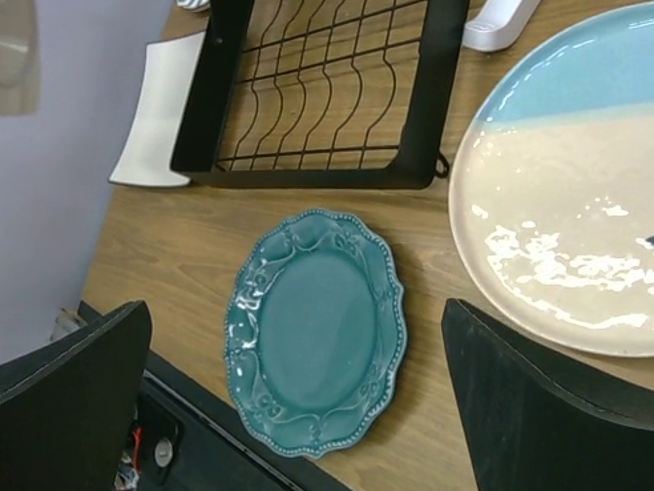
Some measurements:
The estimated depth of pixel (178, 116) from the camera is 66.8 centimeters.
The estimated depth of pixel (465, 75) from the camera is 40.8 centimeters.
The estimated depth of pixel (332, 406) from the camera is 41.3 centimeters.
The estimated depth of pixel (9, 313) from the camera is 75.7 centimeters.
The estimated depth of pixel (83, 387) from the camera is 10.4 centimeters.
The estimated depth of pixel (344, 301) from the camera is 43.1 centimeters.
